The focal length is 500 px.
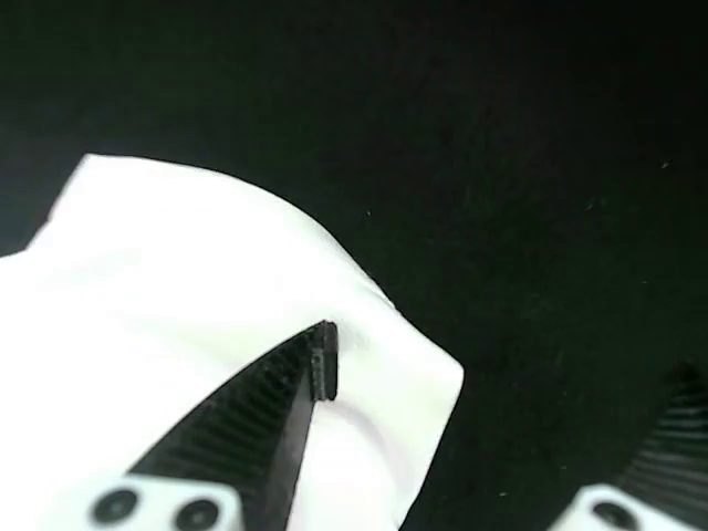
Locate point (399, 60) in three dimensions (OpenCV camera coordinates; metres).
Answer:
(0.016, -0.060, 0.154)

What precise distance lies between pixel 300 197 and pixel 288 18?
55mm

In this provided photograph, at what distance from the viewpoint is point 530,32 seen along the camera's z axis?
0.151 m

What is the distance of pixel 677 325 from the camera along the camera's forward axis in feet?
0.490

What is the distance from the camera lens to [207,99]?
0.157 metres

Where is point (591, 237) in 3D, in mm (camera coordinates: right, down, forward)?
(73, -6, 151)

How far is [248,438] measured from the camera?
0.301ft

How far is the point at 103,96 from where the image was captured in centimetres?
15.8

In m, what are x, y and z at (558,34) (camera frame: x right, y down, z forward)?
(0.063, -0.067, 0.151)

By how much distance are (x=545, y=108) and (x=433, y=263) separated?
0.187ft

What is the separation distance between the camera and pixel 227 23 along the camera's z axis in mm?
157

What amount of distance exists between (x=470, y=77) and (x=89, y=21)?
0.120 m

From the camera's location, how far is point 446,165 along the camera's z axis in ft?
0.502

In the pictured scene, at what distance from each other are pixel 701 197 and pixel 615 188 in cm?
2.5

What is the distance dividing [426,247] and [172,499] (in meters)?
0.101

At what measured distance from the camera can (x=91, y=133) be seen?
158 millimetres

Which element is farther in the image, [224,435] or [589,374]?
[589,374]

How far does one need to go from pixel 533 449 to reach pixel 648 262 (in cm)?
6.5

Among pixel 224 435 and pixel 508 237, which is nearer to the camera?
pixel 224 435

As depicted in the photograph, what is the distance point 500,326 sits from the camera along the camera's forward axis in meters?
0.153

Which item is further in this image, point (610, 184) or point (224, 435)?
point (610, 184)
